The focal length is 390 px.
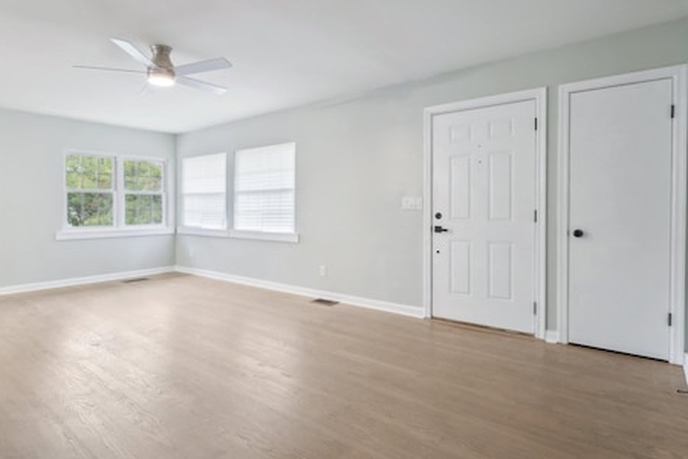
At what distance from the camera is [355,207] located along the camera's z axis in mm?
4798

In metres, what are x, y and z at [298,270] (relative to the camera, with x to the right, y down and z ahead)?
(-0.66, 0.55, 5.38)

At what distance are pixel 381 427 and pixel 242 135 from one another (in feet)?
16.2

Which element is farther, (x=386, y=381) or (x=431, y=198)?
(x=431, y=198)

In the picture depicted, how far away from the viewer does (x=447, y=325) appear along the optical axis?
4079 millimetres

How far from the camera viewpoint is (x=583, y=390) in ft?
8.82

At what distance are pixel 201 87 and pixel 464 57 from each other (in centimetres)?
251

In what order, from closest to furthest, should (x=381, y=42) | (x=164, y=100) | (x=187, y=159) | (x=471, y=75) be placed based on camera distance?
(x=381, y=42) < (x=471, y=75) < (x=164, y=100) < (x=187, y=159)

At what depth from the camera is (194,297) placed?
5.05m

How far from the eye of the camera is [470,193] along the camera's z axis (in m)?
3.99

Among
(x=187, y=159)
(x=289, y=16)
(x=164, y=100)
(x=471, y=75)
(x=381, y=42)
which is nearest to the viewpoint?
(x=289, y=16)

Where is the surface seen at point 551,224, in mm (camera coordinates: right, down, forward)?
(1801, -57, 3588)

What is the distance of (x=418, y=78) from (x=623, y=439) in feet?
11.3

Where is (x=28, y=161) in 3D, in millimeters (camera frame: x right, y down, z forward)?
(-4550, -977, 5146)

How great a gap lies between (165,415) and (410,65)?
11.6 ft

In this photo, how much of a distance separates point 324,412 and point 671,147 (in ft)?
10.4

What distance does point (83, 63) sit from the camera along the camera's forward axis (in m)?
3.43

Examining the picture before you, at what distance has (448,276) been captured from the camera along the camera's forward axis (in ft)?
13.7

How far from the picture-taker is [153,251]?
6.81 metres

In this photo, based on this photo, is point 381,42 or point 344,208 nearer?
point 381,42

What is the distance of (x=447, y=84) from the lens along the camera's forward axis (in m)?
4.07

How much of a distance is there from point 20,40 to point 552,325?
511 cm

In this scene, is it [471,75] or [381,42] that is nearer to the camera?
[381,42]
